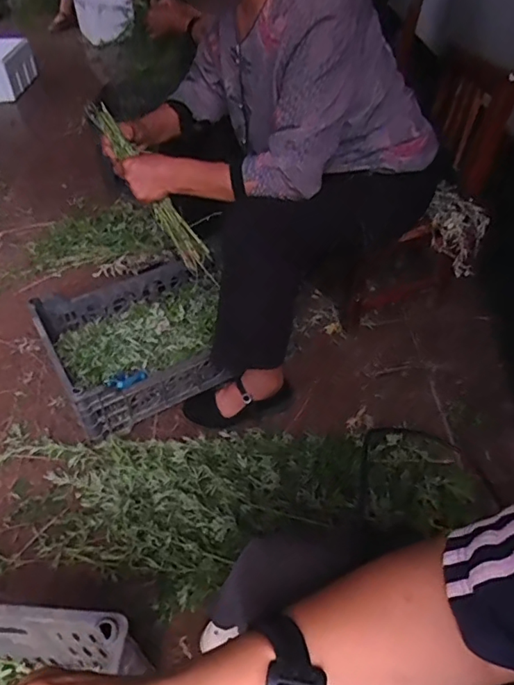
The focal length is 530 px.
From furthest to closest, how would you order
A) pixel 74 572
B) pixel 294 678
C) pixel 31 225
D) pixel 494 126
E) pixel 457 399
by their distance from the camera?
pixel 31 225, pixel 457 399, pixel 74 572, pixel 494 126, pixel 294 678

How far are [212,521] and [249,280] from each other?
388 millimetres

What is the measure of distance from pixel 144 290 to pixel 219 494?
1.600ft

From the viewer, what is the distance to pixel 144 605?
2.616ft

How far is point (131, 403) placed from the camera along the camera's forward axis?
0.979 m

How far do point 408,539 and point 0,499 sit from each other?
26.72 inches

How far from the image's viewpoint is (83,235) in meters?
1.316

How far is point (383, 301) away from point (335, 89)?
49.7 cm

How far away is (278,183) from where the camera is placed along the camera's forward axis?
2.412 feet

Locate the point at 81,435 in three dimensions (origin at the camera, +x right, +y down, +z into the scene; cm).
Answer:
(-32.5, 17.3, 97.9)

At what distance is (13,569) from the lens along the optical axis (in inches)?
32.97

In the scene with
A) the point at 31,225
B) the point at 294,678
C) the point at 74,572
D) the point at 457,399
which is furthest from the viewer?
the point at 31,225

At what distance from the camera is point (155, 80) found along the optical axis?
4.746 feet

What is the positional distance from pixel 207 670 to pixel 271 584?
0.109 m

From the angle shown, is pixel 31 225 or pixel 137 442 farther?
pixel 31 225

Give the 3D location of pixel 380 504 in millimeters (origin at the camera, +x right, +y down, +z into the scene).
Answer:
(183, 240, 785)

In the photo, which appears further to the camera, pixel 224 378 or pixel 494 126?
pixel 224 378

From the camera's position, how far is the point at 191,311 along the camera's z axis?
108.7cm

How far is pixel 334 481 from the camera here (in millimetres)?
858

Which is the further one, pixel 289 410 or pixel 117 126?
pixel 289 410

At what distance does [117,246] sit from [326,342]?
572mm

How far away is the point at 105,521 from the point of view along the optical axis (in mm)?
872

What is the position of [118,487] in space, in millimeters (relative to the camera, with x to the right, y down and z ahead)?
(-239, 249, 911)
